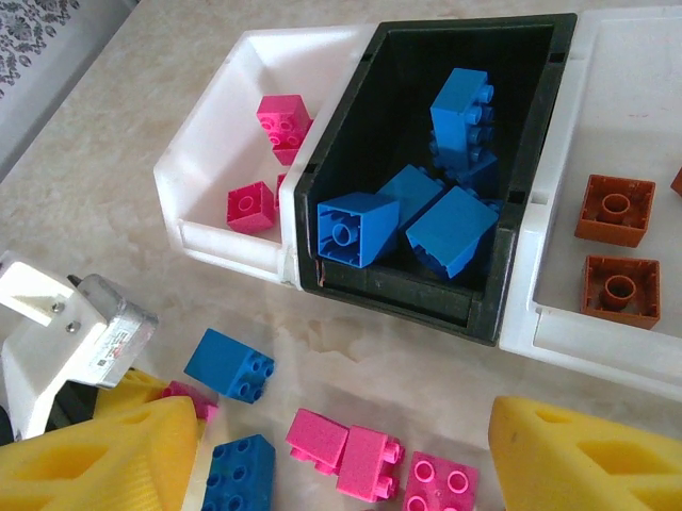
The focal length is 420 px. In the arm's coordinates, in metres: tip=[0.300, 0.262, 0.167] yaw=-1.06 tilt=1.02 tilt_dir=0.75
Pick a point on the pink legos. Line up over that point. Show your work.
Pink legos: pixel (368, 461)
Spot straight below the gripper: (440, 462)
Gap right in the picture ≈ -0.034 m
Gap up in the picture ≈ 0.001 m
Picture right, in the arm's axes = (cos(yaw), sin(yaw)) = (cos(-1.06), sin(-1.06)) = (0.489, -0.872)
Picture up, in the arm's axes = (-sin(yaw), cos(yaw)) = (0.872, 0.489)
Move = gap right × picture right + gap up × picture up = -0.034 × (0.489, -0.872) + 0.001 × (0.872, 0.489) = (-0.016, 0.030) m
Target = tip + move = (0.300, 0.262) + (-0.016, 0.030) = (0.284, 0.292) m
Length of the move = √((-0.016)² + 0.030²) = 0.034 m
Lined up before moving (within 0.02 m)? 0.034 ≥ 0.02, so no
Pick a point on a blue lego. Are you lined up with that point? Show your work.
Blue lego: pixel (240, 473)
Spot straight below the gripper: (440, 462)
Gap right in the picture ≈ -0.108 m
Gap up in the picture ≈ -0.003 m
Picture right, in the arm's axes = (cos(yaw), sin(yaw)) = (cos(-1.06), sin(-1.06)) = (0.489, -0.872)
Picture up, in the arm's axes = (-sin(yaw), cos(yaw)) = (0.872, 0.489)
Move = gap right × picture right + gap up × picture up = -0.108 × (0.489, -0.872) + (-0.003) × (0.872, 0.489) = (-0.055, 0.093) m
Target = tip + move = (0.300, 0.262) + (-0.055, 0.093) = (0.245, 0.355) m
Length of the move = √((-0.055)² + 0.093²) = 0.108 m
Lined up (within 0.02 m)? 0.108 ≥ 0.02, so no
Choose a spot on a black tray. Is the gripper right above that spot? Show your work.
Black tray: pixel (533, 160)
Spot straight below the gripper: (440, 462)
Gap right in the picture ≈ 0.067 m
Gap up in the picture ≈ 0.122 m
Picture right, in the arm's axes = (cos(yaw), sin(yaw)) = (cos(-1.06), sin(-1.06)) = (0.489, -0.872)
Picture up, in the arm's axes = (-sin(yaw), cos(yaw)) = (0.872, 0.489)
Move = gap right × picture right + gap up × picture up = 0.067 × (0.489, -0.872) + 0.122 × (0.872, 0.489) = (0.139, 0.001) m
Target = tip + move = (0.300, 0.262) + (0.139, 0.001) = (0.439, 0.263) m
Length of the move = √(0.139² + 0.001²) = 0.139 m
Lined up (within 0.02 m)? 0.139 ≥ 0.02, so no
